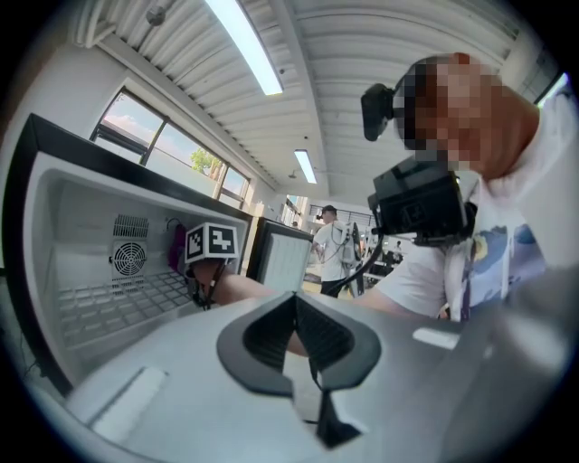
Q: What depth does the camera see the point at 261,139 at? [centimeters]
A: Close to 229.2 centimeters.
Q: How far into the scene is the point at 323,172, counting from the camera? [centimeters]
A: The point at 323,172 sits about 273.9 centimeters away.
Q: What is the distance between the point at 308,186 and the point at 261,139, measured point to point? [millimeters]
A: I'd say 1854 millimeters.
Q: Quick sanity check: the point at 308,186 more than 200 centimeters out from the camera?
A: yes
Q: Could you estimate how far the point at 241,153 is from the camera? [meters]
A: The depth is 2.701 meters.
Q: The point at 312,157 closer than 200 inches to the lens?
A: yes
